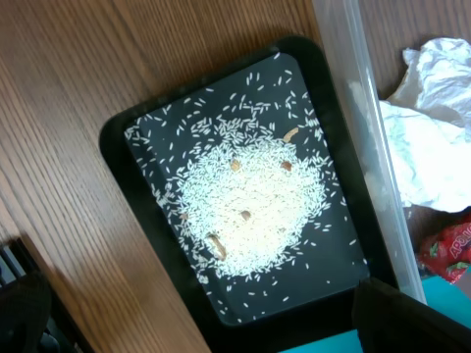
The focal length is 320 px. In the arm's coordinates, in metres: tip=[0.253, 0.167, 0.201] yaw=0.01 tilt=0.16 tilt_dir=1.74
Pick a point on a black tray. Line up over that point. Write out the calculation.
Black tray: at (294, 323)
Spot straight below the gripper: (208, 148)
Gap right in the image ≈ 0.095 m
Gap up in the image ≈ -0.184 m
Image right, in the arm's axes = (cos(yaw), sin(yaw)) = (cos(0.01), sin(0.01)) = (1.000, 0.010)
Image up, in the arm's axes = (-sin(yaw), cos(yaw)) = (-0.010, 1.000)
Move = gap right × image right + gap up × image up = 0.095 × (1.000, 0.010) + (-0.184) × (-0.010, 1.000) = (0.097, -0.183) m
New position = tip + move = (0.253, 0.167) + (0.097, -0.183) = (0.350, -0.016) m
Length of the move = √(0.097² + (-0.183)²) = 0.207 m
Lined up before the move (within 0.02 m)? 0.207 ≥ 0.02, so no
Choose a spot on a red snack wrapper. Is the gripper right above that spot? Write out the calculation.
Red snack wrapper: at (451, 249)
Spot straight below the gripper: (208, 148)
Gap right in the image ≈ 0.210 m
Gap up in the image ≈ -0.075 m
Image right, in the arm's axes = (cos(yaw), sin(yaw)) = (cos(0.01), sin(0.01)) = (1.000, 0.010)
Image up, in the arm's axes = (-sin(yaw), cos(yaw)) = (-0.010, 1.000)
Move = gap right × image right + gap up × image up = 0.210 × (1.000, 0.010) + (-0.075) × (-0.010, 1.000) = (0.211, -0.073) m
New position = tip + move = (0.253, 0.167) + (0.211, -0.073) = (0.464, 0.094) m
Length of the move = √(0.211² + (-0.073)²) = 0.223 m
Lined up (within 0.02 m)? 0.223 ≥ 0.02, so no
